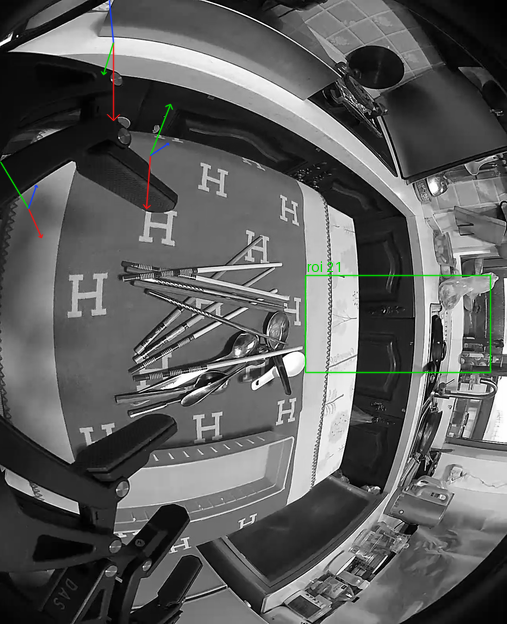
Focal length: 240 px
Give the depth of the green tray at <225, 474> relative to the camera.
It's 32.1cm away.
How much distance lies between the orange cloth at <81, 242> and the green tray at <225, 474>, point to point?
About 38.7cm, straight-line.
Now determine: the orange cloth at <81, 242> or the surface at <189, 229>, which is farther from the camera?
The surface at <189, 229> is the farther one.
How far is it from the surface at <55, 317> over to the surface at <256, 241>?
About 28.9cm, straight-line.
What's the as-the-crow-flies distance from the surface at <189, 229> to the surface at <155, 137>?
Estimated: 16.0cm.
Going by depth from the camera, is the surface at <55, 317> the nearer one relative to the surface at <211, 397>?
Yep
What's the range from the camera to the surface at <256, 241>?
Somewhere near 35.0cm.
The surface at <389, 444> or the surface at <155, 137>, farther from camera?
The surface at <389, 444> is the more distant one.
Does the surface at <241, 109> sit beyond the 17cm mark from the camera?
Yep
